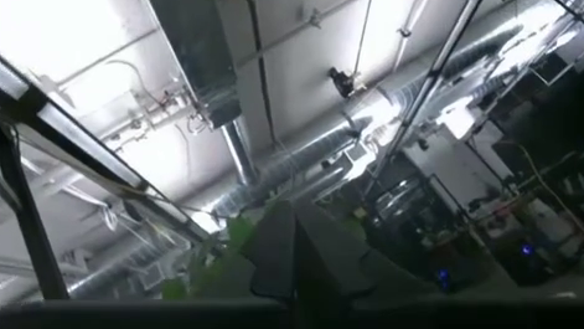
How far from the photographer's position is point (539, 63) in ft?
17.779

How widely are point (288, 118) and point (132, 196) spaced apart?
2.619 meters

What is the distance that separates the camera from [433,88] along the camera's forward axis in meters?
5.251

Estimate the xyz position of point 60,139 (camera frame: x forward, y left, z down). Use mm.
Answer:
(1471, 898, -95)

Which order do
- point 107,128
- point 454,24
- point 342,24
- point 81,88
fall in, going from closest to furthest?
point 81,88 → point 107,128 → point 342,24 → point 454,24

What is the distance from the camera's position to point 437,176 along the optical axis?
577.2 centimetres

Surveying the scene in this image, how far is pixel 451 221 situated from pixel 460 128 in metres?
1.280

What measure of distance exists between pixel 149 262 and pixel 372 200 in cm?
337.2

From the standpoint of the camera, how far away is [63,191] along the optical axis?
3260mm

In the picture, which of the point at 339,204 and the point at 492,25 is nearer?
the point at 492,25

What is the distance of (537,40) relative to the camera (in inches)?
207.35

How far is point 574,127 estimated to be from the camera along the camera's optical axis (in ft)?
15.543

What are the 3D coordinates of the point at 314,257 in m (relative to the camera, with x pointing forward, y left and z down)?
(0.081, -0.004, 0.018)

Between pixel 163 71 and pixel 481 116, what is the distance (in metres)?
4.440

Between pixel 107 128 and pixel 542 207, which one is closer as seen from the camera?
pixel 107 128

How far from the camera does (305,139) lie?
208.58 inches

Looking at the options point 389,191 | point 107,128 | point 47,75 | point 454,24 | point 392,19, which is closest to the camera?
point 47,75

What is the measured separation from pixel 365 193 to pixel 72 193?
428.2 centimetres

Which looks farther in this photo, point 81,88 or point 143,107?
point 143,107

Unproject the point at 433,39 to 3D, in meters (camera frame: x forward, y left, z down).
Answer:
(4.962, -1.702, -1.525)

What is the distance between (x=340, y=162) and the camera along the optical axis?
19.590 feet

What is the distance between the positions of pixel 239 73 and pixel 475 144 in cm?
347.5

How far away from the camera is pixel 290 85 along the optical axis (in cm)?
419.7
